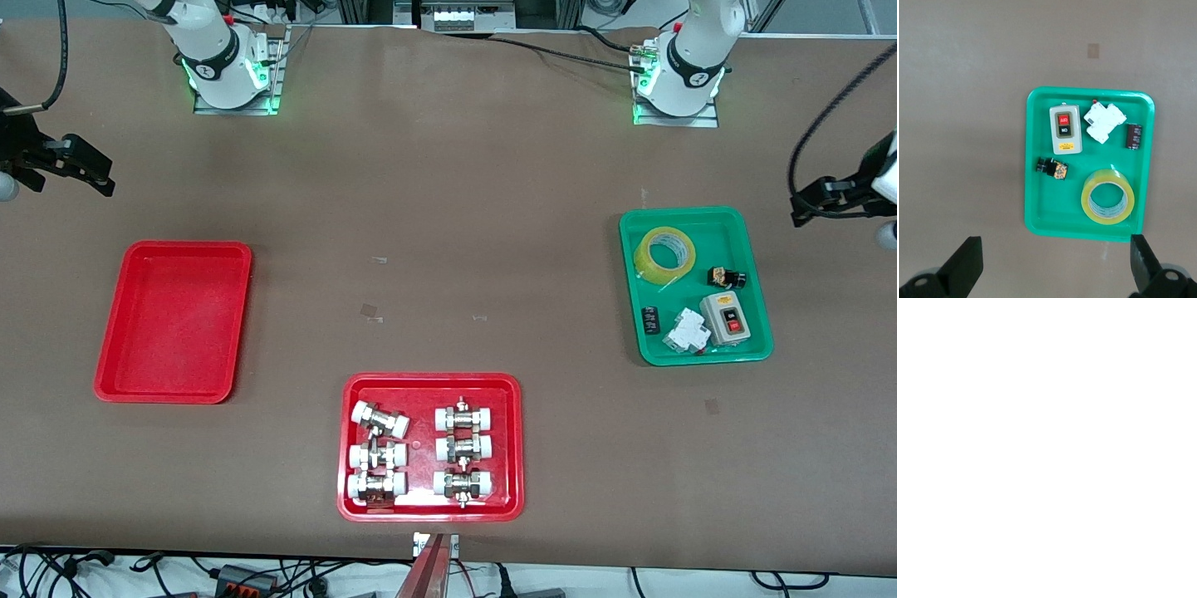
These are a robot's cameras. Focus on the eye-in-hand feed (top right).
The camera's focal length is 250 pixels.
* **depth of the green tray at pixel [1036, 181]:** 0.568 meters.
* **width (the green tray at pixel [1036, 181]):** 0.265 meters.
